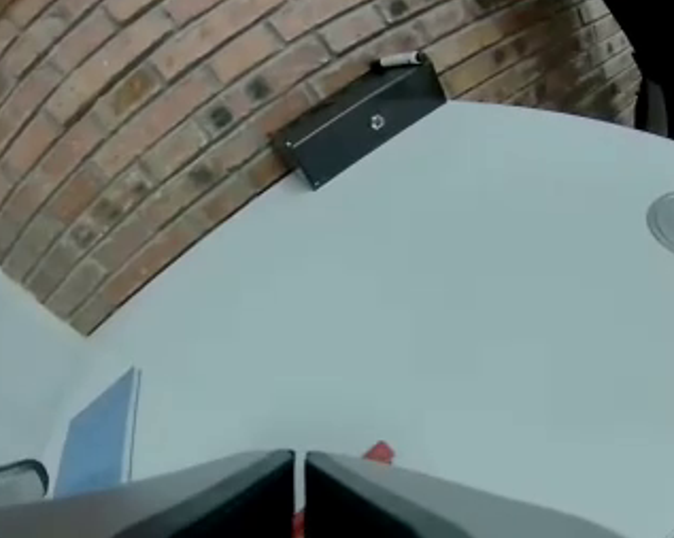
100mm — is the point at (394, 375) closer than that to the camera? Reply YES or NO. NO
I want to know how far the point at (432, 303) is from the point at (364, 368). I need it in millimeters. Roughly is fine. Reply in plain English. Around 64mm, point to point.
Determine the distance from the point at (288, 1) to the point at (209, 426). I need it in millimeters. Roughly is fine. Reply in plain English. My estimate is 602mm.
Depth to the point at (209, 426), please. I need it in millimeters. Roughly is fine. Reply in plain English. About 228mm from the camera.
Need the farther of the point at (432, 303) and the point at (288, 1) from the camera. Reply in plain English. The point at (288, 1) is the farther one.
